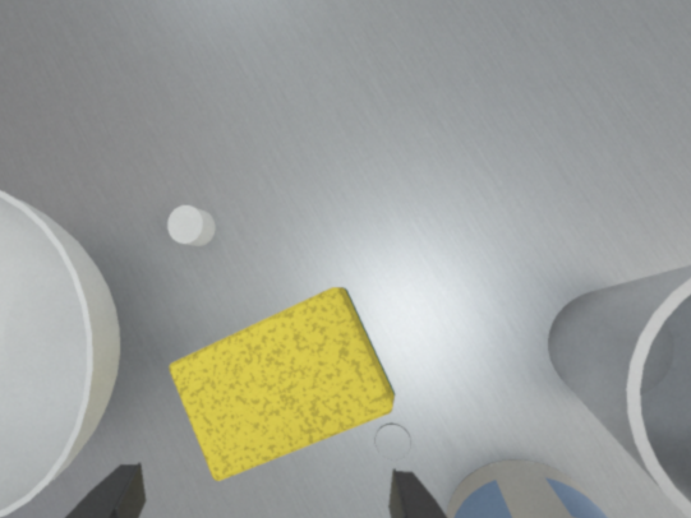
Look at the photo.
[request] The gripper must shift which way to line up with the cap at (190, 226), left or right?
[reply] left
[request] Check whether the end effector's approach axis comes within 50 mm of the sponge at (282, 384).
[reply] yes
[request] Say whether the cup at (671, 380) is less than 360 mm from the pincer tips.
[reply] yes
[request] I'd like to know the vertical offset, gripper frame, from my fingers' line to the cap at (190, 226). Give it in mm.
[reply] up 38 mm
[request] Where does the spot at pixel (457, 114) sit relative to the end effector, in its frame, along all three axes in mm?
[reply] right 89 mm, up 98 mm, forward 155 mm
[request] Which do the jaws come closer to, the spot at pixel (408, 420) or the spot at pixel (10, 32)?
[reply] the spot at pixel (408, 420)
[request] How far in the gripper's pointing direction does the cap at (190, 226) lie beyond the fingertips in mm?
[reply] ~150 mm
[request] how far forward must the claw go to be level with the sponge at (282, 384)
Give it in mm.
[reply] ~94 mm
